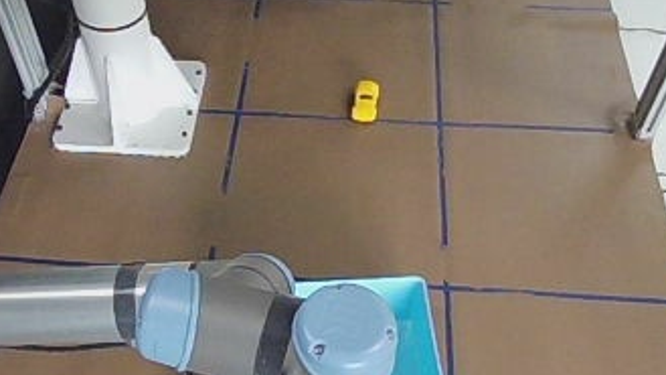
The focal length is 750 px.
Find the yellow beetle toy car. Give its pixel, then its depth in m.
(367, 92), 1.464 m
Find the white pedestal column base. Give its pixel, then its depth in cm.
(124, 88), 137.1 cm
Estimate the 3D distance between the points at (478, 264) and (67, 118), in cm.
83.0
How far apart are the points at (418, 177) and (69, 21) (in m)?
0.684
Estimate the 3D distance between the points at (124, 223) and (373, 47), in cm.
68.1
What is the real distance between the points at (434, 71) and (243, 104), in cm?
40.5
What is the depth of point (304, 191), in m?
1.362
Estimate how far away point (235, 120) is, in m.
1.470
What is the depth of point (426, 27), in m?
1.647
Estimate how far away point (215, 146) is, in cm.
142.6
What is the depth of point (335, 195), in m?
1.356
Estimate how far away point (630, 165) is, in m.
1.401
